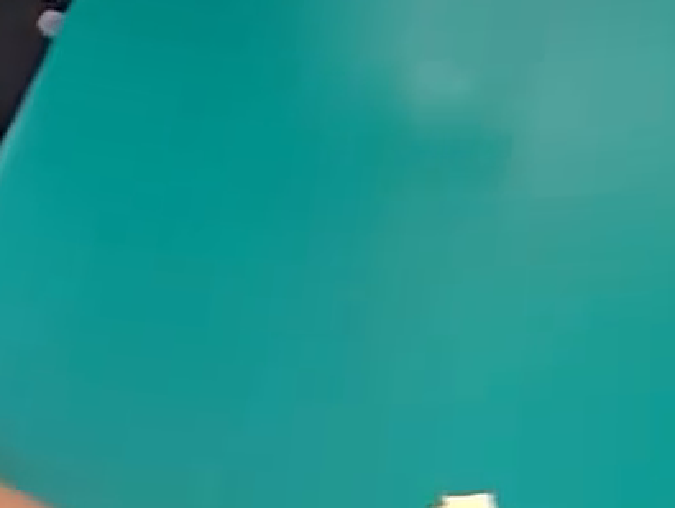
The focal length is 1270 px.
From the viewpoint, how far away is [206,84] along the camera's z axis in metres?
0.781

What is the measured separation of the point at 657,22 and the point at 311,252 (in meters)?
0.276

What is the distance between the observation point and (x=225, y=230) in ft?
2.798

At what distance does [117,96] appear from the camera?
2.644 feet

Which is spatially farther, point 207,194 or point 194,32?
point 207,194

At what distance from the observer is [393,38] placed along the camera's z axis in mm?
744

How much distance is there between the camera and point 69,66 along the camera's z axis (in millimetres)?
777

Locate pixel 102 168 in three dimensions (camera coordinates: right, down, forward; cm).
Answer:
(-15.9, -5.8, 85.8)

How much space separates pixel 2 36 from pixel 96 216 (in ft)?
0.647

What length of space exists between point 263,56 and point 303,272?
0.156 m

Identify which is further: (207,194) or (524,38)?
(207,194)

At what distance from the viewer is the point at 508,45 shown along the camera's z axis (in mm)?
725

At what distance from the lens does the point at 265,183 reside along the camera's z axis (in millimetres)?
815

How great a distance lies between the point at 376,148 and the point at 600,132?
0.138m

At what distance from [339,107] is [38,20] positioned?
0.197m

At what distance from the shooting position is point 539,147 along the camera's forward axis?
768 millimetres

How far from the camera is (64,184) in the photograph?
84.6 cm

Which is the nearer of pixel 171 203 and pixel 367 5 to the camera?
pixel 367 5

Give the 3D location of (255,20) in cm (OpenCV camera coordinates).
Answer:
(-4.9, -13.9, 74.5)

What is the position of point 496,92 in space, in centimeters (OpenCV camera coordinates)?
(9.5, -9.6, 74.8)

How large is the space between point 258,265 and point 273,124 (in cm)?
10.7
